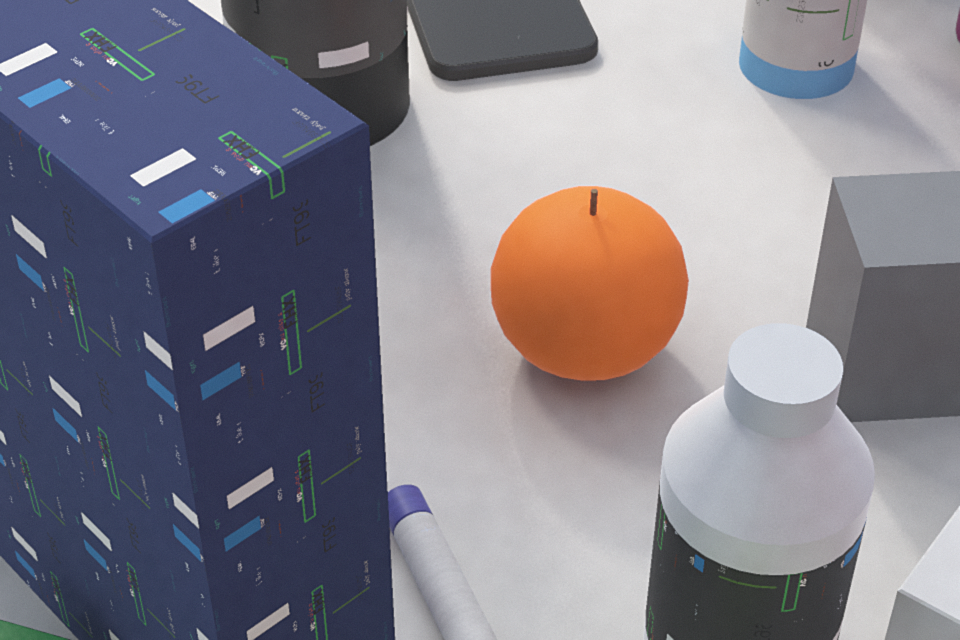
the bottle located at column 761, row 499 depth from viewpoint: 471 mm
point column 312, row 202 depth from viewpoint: 388 mm
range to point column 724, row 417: 476 mm
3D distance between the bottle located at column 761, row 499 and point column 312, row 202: 157 mm
